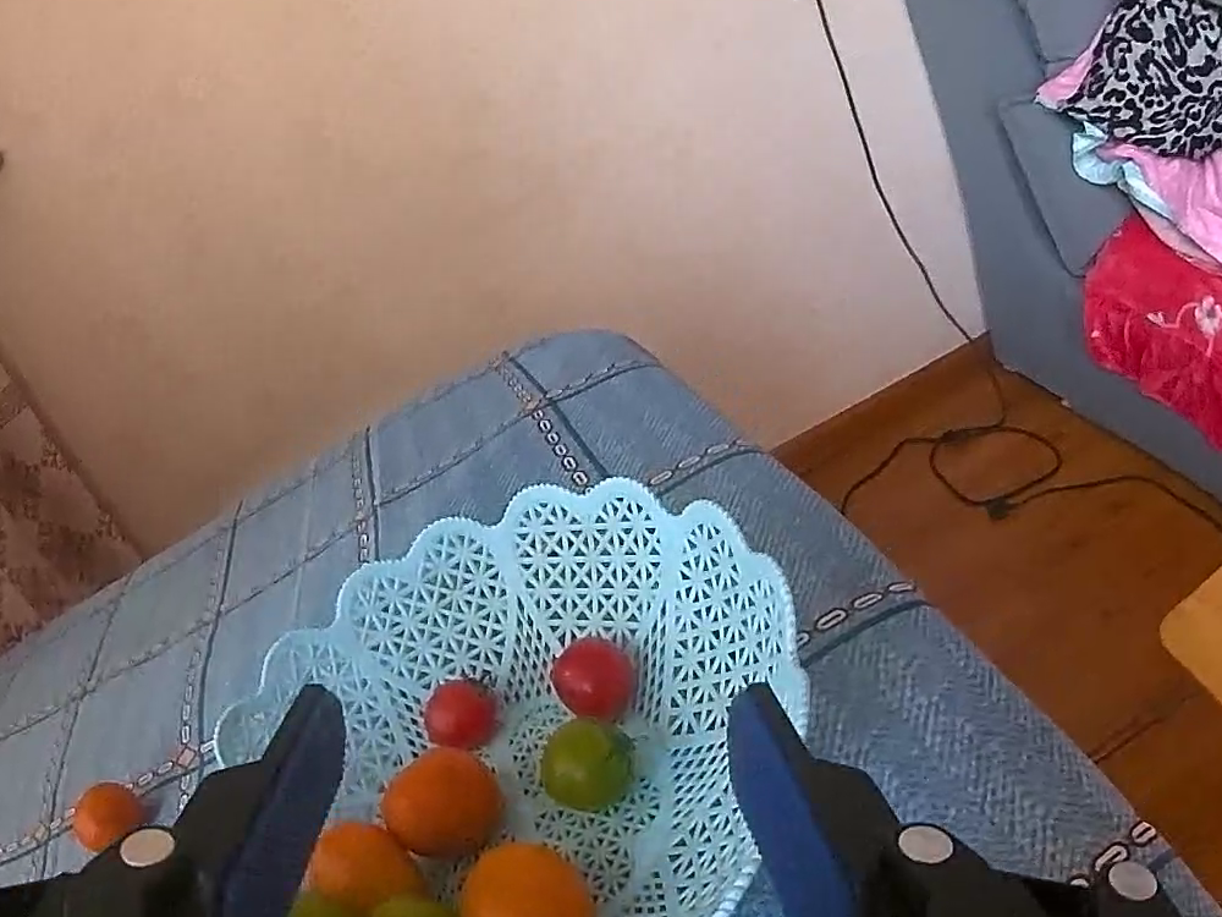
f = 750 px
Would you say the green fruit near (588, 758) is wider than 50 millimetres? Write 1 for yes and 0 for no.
0

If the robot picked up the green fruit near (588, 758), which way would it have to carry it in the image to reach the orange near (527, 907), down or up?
down

